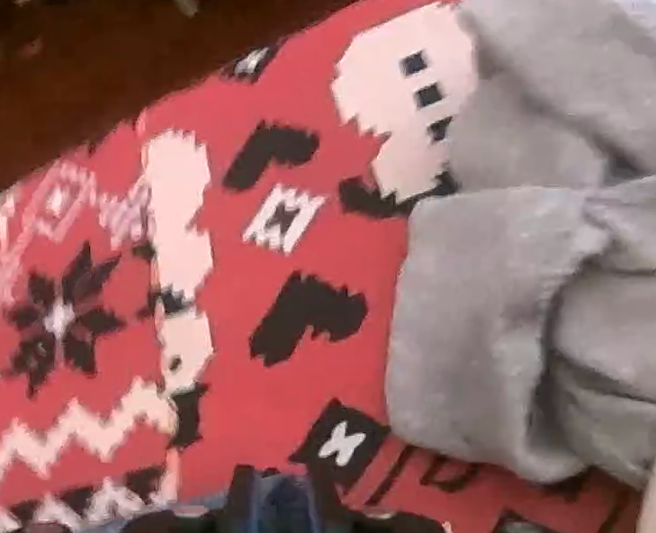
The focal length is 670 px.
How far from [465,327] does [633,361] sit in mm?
44

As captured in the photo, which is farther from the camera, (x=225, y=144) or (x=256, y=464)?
(x=225, y=144)

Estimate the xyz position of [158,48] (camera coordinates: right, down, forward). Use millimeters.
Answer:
(-307, -409, 1174)

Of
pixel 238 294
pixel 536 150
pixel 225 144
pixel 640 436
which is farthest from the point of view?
pixel 225 144

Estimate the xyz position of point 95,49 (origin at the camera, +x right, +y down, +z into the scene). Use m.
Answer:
(-0.464, -0.449, 1.262)

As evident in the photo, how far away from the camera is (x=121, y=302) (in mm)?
268

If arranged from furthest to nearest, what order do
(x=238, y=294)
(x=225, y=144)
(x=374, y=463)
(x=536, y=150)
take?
(x=225, y=144) → (x=238, y=294) → (x=374, y=463) → (x=536, y=150)

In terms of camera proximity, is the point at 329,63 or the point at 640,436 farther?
the point at 329,63

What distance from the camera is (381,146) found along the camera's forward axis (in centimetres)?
24.6

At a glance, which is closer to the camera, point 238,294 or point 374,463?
point 374,463

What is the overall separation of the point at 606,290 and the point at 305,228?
0.12m

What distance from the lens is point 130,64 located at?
46.98 inches

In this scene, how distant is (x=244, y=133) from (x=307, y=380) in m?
0.11

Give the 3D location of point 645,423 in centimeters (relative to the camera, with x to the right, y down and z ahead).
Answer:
(7.6, 3.6, 14.4)

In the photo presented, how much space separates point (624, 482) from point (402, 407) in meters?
0.07

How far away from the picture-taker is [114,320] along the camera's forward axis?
0.27 meters

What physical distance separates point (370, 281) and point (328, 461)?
0.06 m

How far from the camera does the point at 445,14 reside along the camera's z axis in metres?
0.26

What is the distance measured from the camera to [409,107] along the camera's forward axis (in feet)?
0.82

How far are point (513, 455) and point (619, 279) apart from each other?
51mm

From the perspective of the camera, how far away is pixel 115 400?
24.9 cm

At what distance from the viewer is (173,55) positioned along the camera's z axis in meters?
1.15

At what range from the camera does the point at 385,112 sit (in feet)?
0.83
